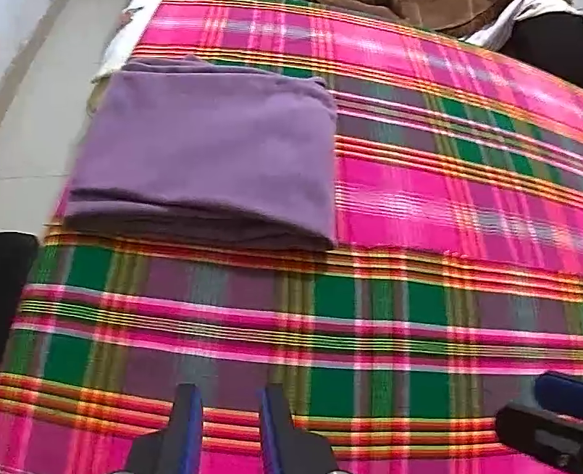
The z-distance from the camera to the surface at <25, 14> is 139.3 centimeters.
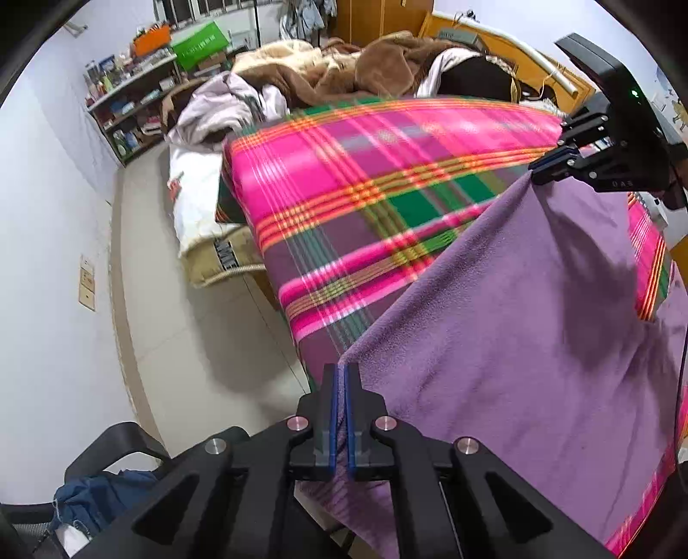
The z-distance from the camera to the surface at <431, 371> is 13.4 centimeters.
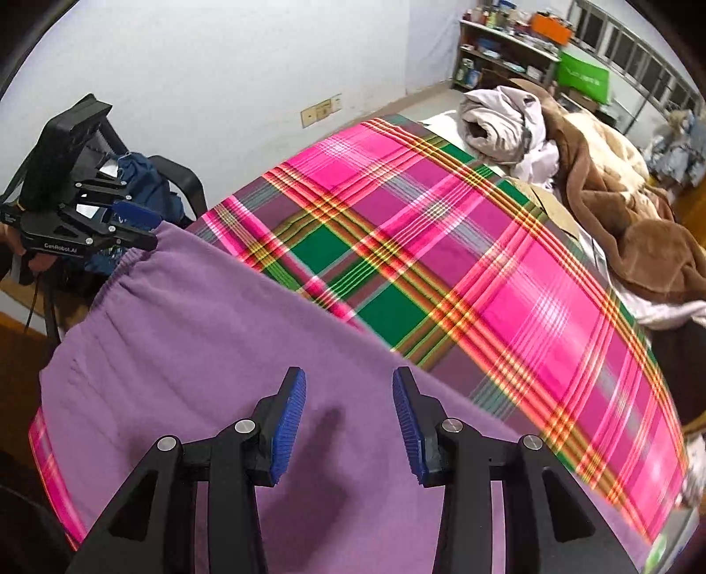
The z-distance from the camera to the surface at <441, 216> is 21.7 centimeters.
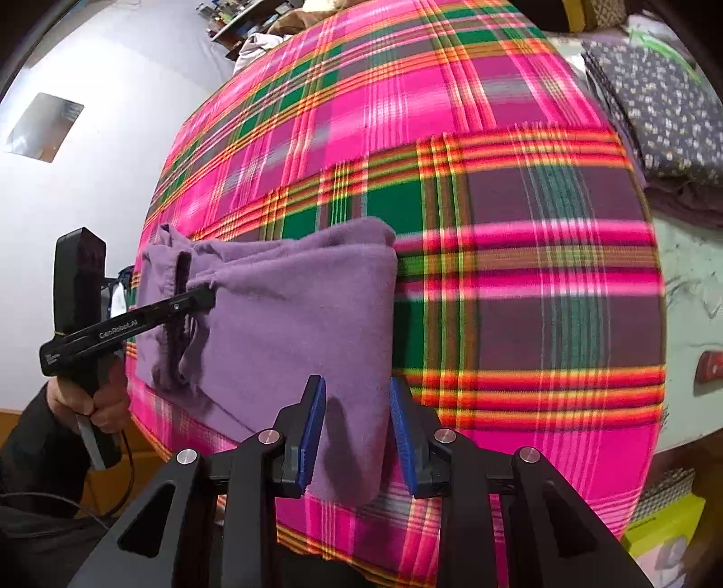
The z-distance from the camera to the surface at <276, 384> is 16.5 centimeters.
